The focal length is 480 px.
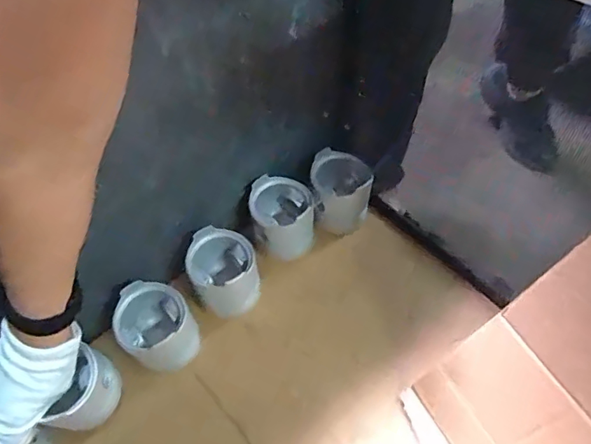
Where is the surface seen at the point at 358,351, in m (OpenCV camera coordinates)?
(0.078, 0.161, 0.611)

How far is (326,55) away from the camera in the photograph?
585 millimetres

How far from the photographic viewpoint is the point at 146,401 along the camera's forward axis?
0.582 metres

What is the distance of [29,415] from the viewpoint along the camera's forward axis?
0.446 metres

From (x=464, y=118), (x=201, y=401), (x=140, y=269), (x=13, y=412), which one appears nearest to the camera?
(x=13, y=412)

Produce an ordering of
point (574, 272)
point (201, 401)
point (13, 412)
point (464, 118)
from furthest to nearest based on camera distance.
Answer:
point (464, 118) > point (201, 401) > point (13, 412) > point (574, 272)

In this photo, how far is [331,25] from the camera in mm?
558

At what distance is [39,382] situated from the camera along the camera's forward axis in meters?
0.442

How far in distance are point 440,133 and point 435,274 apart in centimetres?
52.5

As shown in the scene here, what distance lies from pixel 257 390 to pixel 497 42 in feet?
2.868

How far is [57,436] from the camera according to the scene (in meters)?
0.562

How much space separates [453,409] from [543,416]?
0.303ft

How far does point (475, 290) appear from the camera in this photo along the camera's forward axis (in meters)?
0.631

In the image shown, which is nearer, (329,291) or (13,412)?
(13,412)

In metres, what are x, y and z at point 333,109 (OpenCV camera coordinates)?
(0.052, -0.153, 0.656)

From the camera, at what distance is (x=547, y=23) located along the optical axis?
976 mm

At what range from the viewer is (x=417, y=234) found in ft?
2.318

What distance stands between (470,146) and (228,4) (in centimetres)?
75.3

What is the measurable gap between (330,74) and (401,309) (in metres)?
0.316

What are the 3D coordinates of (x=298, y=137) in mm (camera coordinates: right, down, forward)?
(3, -113, 643)

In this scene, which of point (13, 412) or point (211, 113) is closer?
point (13, 412)

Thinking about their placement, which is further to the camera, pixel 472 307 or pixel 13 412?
pixel 472 307

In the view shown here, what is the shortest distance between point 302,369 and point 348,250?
0.585ft
